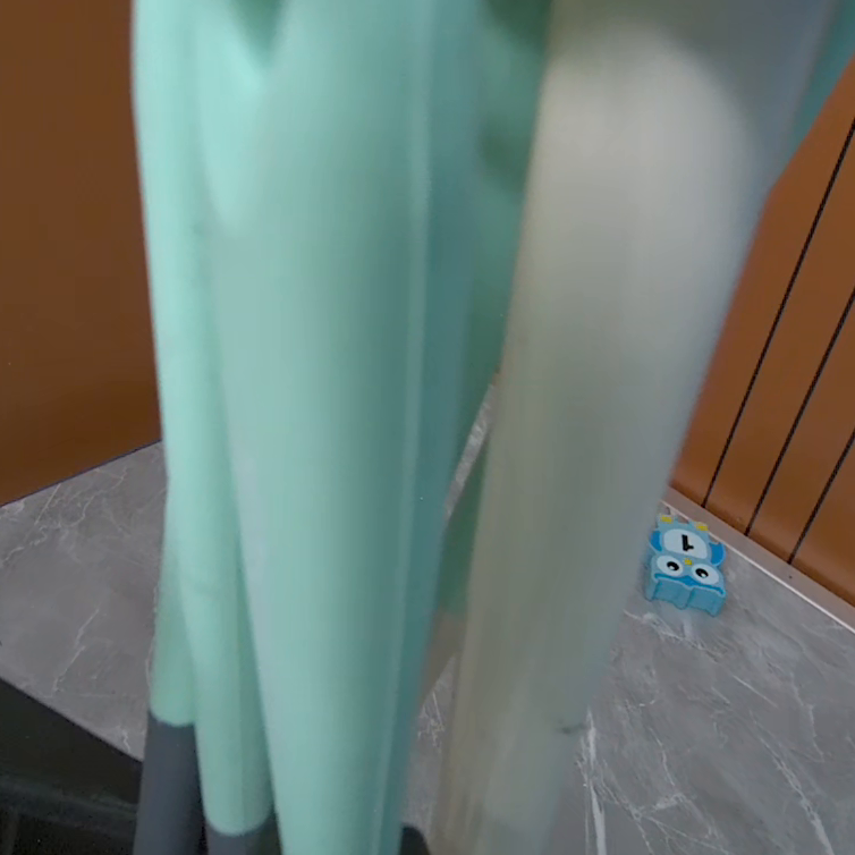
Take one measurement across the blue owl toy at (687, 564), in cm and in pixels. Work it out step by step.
True size ≈ 6.2 cm
Edge pixels: (684, 607), (691, 523)
Size in the image = √((691 − 684)² + (607 − 523)²) = 84 px
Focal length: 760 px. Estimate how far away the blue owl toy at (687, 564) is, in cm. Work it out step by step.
Distance = focal length × true size ÷ size in the image = 760 × 6.2 ÷ 84 = 56.1 cm
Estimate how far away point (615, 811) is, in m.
0.413
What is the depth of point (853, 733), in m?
0.454
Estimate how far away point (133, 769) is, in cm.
13.4
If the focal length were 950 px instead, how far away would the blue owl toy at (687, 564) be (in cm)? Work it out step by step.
Distance = focal length × true size ÷ size in the image = 950 × 6.2 ÷ 84 = 70.1 cm
